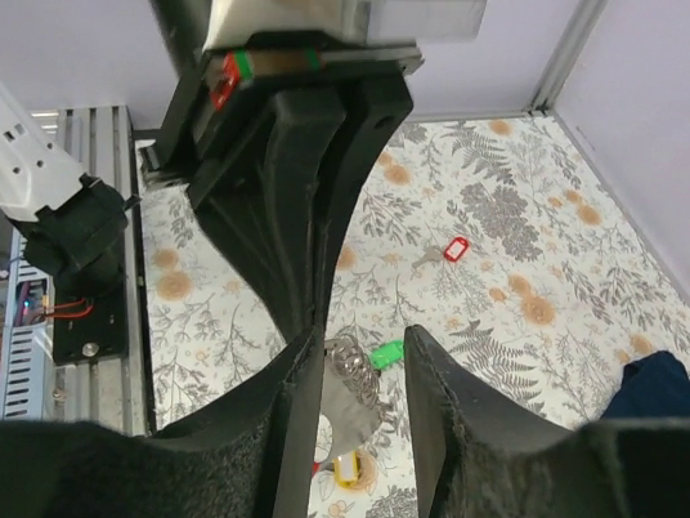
What's the depth of point 222,7 in this frame in inches?
About 5.2 inches
i need the depth for the green-headed key at 390,352
(Unit: inches)
About 22.5 inches
how far past point 308,317 is point 610,232, depth-wise
(Unit: inches)
About 20.9 inches
How far is point 222,7 away from the green-headed key at 390,352 in inches?
About 18.8 inches
Work out how far point 397,66 is from the camera's viewpoint. (Unit: inches)
About 6.6 inches
Give me the range from the camera to point 207,111. (Unit: inches)
About 6.4 inches
